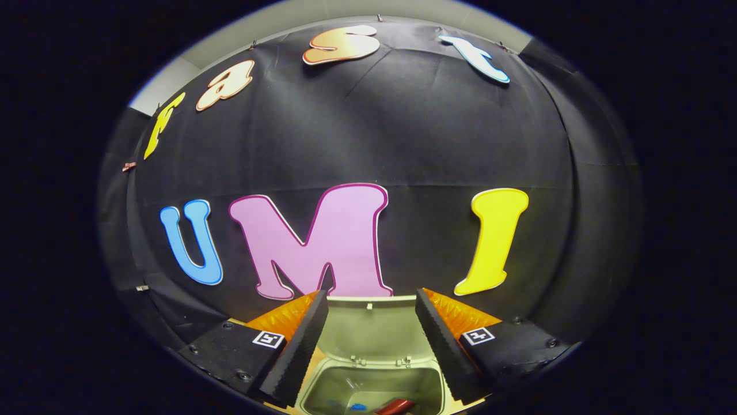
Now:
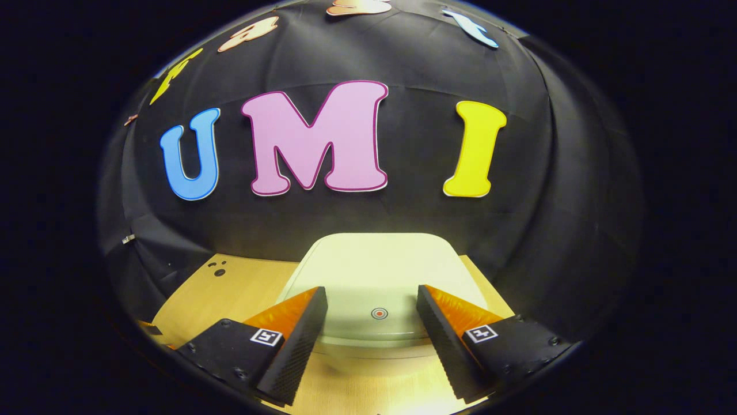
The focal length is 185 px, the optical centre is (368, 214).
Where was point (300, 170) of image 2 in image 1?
[301, 284]
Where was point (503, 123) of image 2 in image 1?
[525, 206]
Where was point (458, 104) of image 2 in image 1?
[474, 199]
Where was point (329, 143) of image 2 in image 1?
[327, 263]
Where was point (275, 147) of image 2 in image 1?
[272, 261]
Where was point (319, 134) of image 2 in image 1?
[315, 254]
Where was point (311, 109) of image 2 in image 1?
[302, 219]
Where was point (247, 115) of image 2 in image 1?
[237, 220]
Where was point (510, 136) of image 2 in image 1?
[531, 214]
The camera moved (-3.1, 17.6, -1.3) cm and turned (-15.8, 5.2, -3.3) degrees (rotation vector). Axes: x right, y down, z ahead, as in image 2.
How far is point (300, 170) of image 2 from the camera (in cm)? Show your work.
In image 1: (301, 284)
Lens distortion: too large to triangulate
Depth ≈ 39.9 cm
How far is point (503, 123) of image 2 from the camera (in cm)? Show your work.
In image 1: (525, 206)
Lens distortion: too large to triangulate
Depth ≈ 32.6 cm
